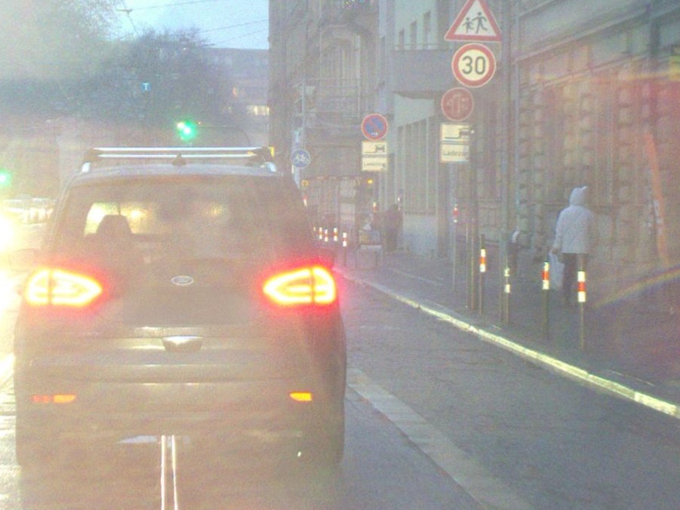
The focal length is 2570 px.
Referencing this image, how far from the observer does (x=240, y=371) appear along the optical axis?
13.2 metres

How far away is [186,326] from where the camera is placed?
43.1 feet

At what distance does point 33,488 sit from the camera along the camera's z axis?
1314cm

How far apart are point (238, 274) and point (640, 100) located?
26279 millimetres

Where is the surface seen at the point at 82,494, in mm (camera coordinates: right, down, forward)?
(-1311, 1214, 13037)

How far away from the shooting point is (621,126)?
4058cm

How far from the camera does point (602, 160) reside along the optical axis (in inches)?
1675

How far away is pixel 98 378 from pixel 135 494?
62 cm

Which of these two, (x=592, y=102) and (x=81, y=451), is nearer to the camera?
(x=81, y=451)

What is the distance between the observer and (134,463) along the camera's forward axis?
13134 mm

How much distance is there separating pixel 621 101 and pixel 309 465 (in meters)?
28.1

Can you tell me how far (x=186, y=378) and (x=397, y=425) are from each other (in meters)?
1.11

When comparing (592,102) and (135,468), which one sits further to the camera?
(592,102)

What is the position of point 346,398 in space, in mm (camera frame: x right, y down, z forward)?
(31, 735, 13237)

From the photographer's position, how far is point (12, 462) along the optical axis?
1315cm

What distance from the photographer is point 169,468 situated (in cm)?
1318

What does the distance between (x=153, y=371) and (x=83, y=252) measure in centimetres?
71

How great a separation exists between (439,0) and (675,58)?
3.31 meters

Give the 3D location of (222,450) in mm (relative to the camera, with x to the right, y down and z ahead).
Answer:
(-606, 996, 13147)

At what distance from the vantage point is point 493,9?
35.2 metres
